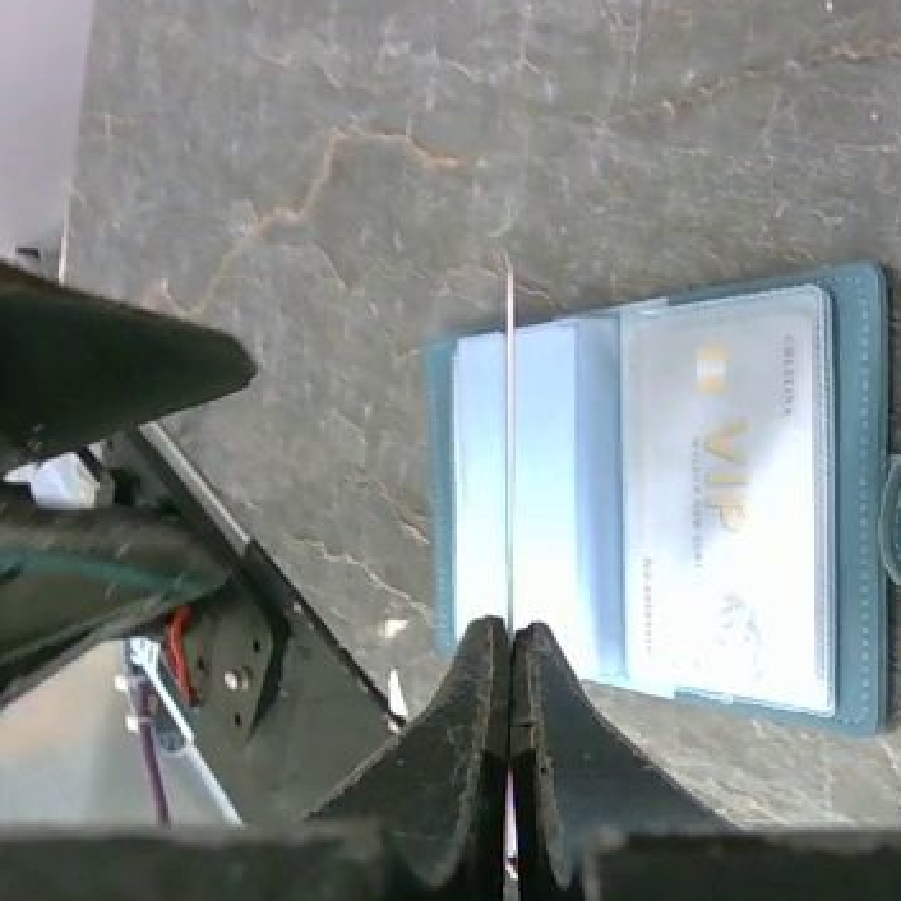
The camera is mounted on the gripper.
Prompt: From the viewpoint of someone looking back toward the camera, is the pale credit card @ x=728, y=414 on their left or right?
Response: Left

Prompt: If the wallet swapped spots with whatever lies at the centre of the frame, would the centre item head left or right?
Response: Right

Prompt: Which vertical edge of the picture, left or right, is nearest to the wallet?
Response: Right

